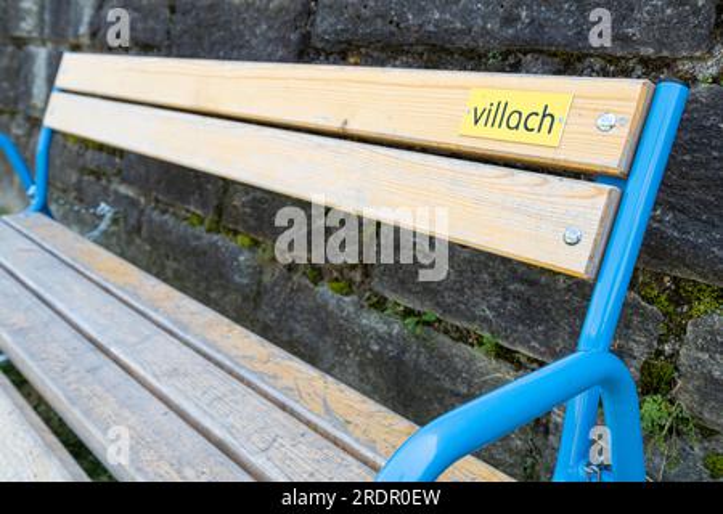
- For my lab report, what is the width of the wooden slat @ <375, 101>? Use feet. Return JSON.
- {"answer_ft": 0.4}
